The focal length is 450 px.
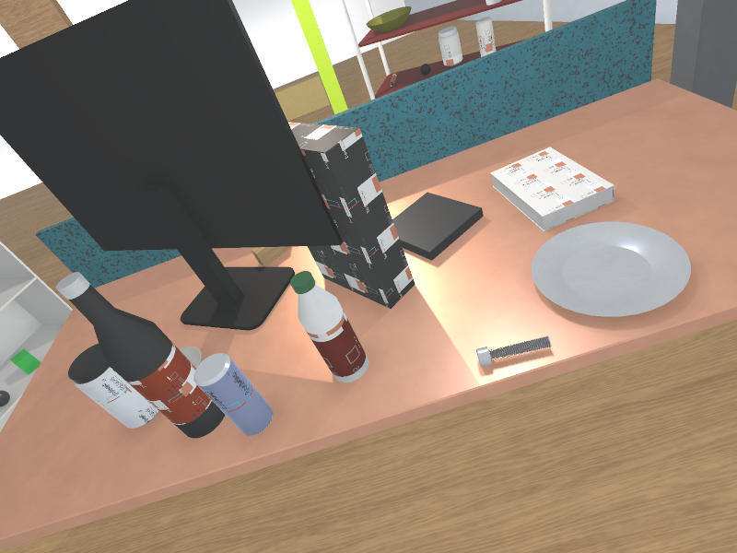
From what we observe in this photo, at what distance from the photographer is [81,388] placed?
0.669 m

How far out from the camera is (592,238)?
0.712 meters

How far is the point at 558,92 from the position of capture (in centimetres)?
106.9

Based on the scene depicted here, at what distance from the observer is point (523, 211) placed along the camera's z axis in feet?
2.719

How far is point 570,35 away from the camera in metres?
0.994

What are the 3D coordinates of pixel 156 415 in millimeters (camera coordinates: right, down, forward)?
(-355, 232, 747)

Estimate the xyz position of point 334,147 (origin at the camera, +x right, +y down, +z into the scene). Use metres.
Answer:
(-0.044, -0.168, 0.584)

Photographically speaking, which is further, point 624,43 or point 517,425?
point 517,425

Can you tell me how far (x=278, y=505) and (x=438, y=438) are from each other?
1.569 feet

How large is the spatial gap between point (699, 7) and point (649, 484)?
1180 mm

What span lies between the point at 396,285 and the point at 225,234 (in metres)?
0.316

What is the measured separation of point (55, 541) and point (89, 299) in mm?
1315

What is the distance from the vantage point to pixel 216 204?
738 millimetres

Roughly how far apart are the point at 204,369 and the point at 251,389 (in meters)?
0.074

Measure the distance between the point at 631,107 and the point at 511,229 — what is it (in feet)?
1.515

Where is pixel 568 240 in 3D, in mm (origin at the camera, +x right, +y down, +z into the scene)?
(324, -59, 722)

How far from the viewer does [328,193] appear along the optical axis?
2.098 ft

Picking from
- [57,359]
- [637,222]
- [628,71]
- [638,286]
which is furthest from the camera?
[628,71]

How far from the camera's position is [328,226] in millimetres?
680

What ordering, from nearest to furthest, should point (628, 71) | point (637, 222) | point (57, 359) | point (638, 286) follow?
1. point (638, 286)
2. point (637, 222)
3. point (57, 359)
4. point (628, 71)

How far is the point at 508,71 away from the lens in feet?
3.360

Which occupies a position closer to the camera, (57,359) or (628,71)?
(57,359)
